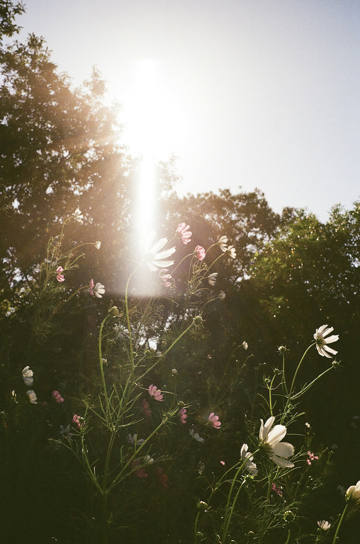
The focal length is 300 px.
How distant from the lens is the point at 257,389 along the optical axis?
4.44 metres

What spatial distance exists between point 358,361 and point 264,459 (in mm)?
4444

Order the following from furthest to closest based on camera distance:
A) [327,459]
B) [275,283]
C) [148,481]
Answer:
[275,283] > [327,459] > [148,481]

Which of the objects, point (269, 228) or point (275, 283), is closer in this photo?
point (275, 283)

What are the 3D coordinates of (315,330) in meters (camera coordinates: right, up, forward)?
(2.42, -1.04, 5.32)

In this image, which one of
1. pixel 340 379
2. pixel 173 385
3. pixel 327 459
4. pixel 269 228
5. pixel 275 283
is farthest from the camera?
pixel 269 228

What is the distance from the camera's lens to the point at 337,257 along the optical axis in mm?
6250

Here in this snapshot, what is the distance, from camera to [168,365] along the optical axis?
125 inches

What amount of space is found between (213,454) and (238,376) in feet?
3.38

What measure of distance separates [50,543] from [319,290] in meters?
5.94

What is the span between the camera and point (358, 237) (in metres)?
6.38

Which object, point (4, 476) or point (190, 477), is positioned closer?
point (4, 476)

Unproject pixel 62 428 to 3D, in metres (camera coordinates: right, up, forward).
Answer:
(-0.92, -1.22, 2.34)

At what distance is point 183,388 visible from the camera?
3068 millimetres

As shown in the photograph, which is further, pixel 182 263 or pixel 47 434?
pixel 182 263

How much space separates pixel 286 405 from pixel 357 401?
4.72 m

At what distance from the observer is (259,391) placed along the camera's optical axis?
433 cm

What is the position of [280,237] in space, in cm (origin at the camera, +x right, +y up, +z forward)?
(302, 105, 898)

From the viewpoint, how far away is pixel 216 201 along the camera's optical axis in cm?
1269

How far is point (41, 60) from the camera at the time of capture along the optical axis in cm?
759

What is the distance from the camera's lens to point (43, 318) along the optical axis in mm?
2838

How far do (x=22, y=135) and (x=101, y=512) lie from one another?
8.15 metres

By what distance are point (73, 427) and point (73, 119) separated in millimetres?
8538
